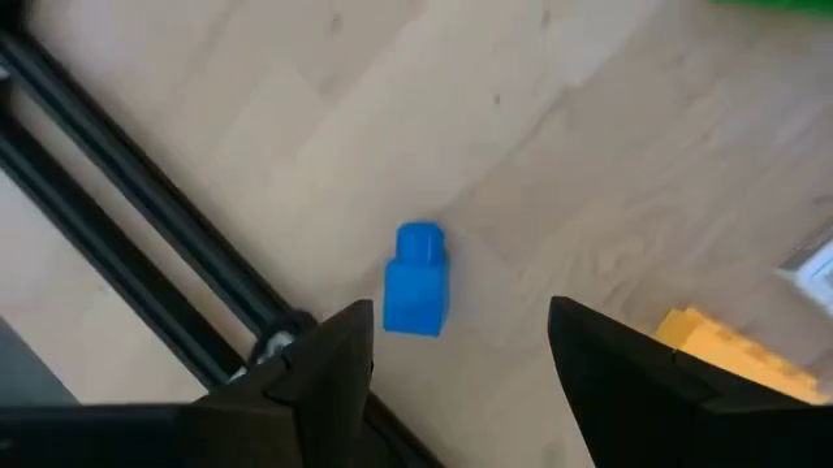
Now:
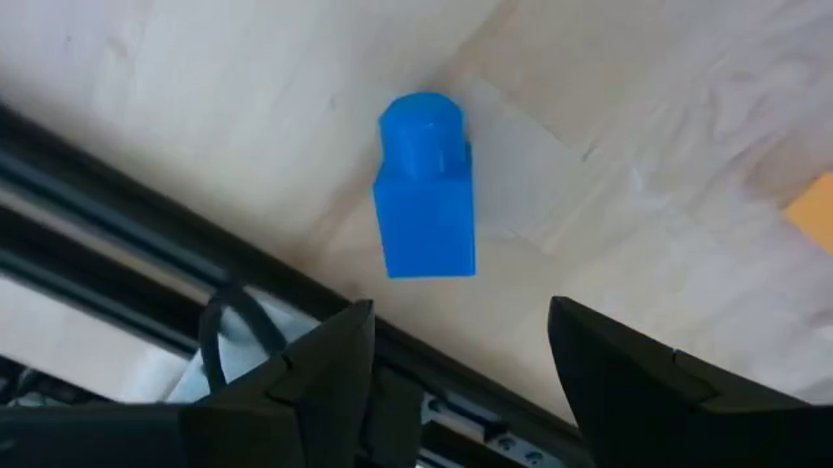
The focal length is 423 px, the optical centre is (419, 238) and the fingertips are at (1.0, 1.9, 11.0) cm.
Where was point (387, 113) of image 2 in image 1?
[400, 229]
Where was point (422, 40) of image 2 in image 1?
[427, 193]
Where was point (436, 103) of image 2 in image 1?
[430, 226]
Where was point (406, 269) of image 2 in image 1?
[394, 322]
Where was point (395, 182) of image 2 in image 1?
[399, 266]
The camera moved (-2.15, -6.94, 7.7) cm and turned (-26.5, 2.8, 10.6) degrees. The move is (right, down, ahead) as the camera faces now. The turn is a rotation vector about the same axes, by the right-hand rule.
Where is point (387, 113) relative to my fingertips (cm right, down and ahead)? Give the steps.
Match in image 1: (400, 229)
Lens distortion: small
Without the rotation = (400, 229) rotated by (26.5, -2.8, -10.6) degrees = (354, 23)
Parallax in y = 23 − 113 = -90 px
Pixels from centre = 23 − 238 = -215 px
Depth = (focal length × move down − pixels from centre × move ahead) / parallax = (423 × (-6.94) − (-215) × 7.7) / (-90) = (-2935.62 − (-1655.5)) / (-90) = -1280.12 / (-90) = 14.2 cm
Right of the camera = (x − centre x) × depth / focal length = (387 − 419) × 14.2 / 423 = -1.1 cm
Down from the camera = (y − centre y) × depth / focal length = (113 − 238) × 14.2 / 423 = -4.2 cm
Offset = (right, down, depth) − fingertips = (-1.1, -4.2, 14.2) − (1.0, 1.9, 11.0) = (-2.1, -6.1, 3.2) cm
Between the fingers? no
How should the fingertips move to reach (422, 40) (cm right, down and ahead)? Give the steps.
Match in image 1: (427, 193)
Lens distortion: small
Without the rotation = (427, 193) rotated by (26.5, -2.8, -10.6) degrees = (375, -30)
Parallax in y = -30 − 40 = -70 px
Pixels from centre = -30 − 238 = -268 px
Depth = (focal length × move down − pixels from centre × move ahead) / parallax = (423 × (-6.94) − (-268) × 7.7) / (-70) = (-2935.62 − (-2063.6)) / (-70) = -872.02 / (-70) = 12.5 cm
Right of the camera = (x − centre x) × depth / focal length = (422 − 419) × 12.5 / 423 = 0.1 cm
Down from the camera = (y − centre y) × depth / focal length = (40 − 238) × 12.5 / 423 = -5.9 cm
Offset = (right, down, depth) − fingertips = (0.1, -5.9, 12.5) − (1.0, 1.9, 11.0) = (-0.9, -7.8, 1.5) cm
Between the fingers? no
